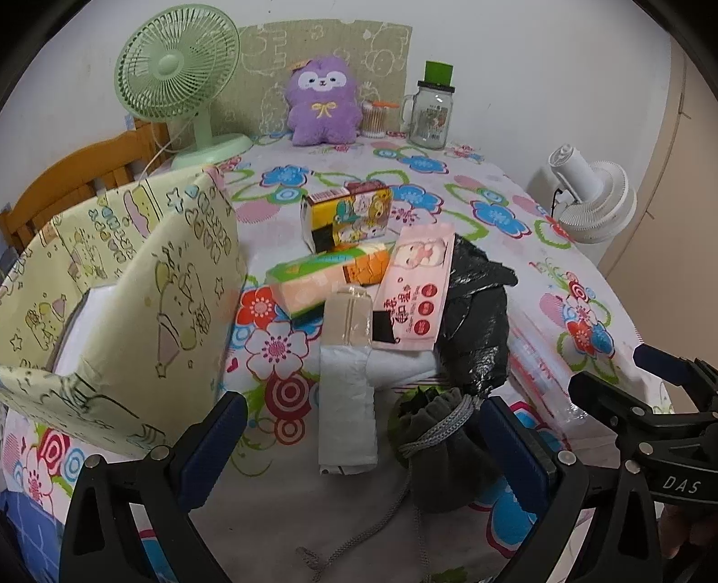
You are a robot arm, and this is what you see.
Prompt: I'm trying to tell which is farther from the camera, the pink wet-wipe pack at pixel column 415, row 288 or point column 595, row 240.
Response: point column 595, row 240

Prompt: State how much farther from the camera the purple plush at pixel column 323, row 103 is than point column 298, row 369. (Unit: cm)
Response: around 26.3 centimetres

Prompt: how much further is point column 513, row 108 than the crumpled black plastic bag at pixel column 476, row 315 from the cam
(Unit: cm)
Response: around 39.7 centimetres

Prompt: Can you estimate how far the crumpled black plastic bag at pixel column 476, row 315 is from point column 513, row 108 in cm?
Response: around 73.3 centimetres

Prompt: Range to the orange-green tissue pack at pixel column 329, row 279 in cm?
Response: around 16.0 centimetres

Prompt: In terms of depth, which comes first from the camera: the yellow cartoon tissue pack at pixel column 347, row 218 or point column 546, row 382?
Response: point column 546, row 382

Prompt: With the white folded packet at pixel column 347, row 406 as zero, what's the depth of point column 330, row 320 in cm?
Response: around 2.3 centimetres

